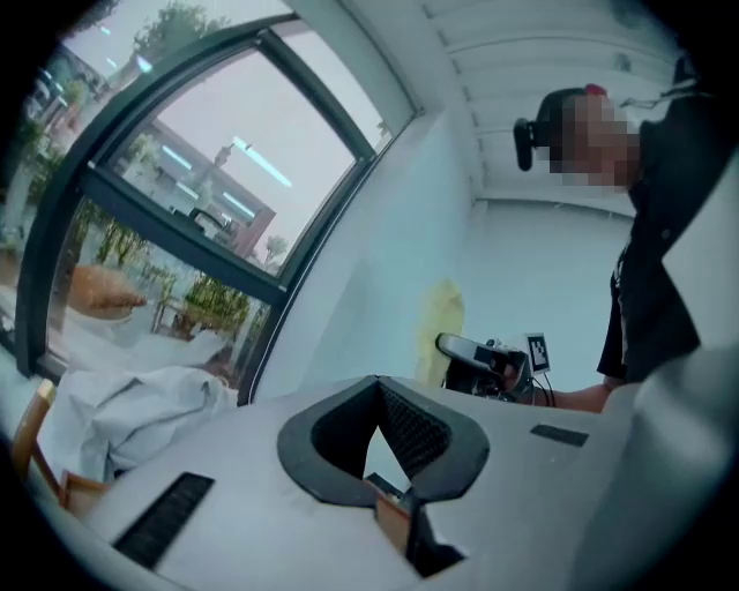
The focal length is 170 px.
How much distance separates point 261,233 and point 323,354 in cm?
48.5

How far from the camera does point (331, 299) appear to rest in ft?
1.743

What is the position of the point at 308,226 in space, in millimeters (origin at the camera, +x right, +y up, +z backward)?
(-261, 278, -681)

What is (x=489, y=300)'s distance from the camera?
3.813 ft

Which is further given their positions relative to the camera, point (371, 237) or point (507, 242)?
point (507, 242)

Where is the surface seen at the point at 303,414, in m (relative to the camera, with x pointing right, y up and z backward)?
(-0.029, -0.051, -0.062)

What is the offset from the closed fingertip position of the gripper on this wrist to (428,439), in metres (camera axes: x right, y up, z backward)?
(0.017, -0.009, 0.050)

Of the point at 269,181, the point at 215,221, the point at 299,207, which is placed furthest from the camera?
the point at 299,207

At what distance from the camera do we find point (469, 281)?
4.248ft

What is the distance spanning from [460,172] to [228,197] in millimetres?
1461

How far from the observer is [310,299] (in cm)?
59.0

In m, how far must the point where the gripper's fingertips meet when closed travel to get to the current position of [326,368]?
0.471

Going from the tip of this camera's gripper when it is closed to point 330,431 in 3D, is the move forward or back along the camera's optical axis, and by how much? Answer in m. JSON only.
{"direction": "back", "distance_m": 0.045}

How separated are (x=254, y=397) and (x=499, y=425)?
78.8 centimetres

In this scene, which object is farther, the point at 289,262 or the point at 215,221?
the point at 289,262

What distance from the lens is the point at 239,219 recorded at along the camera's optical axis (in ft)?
1.619

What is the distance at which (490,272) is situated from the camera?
4.044 feet

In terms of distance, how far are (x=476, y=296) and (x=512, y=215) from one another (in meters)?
0.922

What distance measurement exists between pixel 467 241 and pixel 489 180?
0.768m

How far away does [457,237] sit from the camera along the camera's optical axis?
122.1 centimetres

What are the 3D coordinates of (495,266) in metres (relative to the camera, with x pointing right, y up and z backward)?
(1.003, 0.219, -1.227)

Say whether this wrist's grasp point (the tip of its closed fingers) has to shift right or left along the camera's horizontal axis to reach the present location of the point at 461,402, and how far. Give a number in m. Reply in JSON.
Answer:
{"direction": "right", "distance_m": 0.034}

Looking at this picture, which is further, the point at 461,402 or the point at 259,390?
the point at 259,390

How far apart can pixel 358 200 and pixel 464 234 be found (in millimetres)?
1096

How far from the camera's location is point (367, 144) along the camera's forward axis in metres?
0.733

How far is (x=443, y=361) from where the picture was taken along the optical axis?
8.95 inches

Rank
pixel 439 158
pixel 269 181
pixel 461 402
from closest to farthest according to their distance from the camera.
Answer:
pixel 461 402 → pixel 269 181 → pixel 439 158
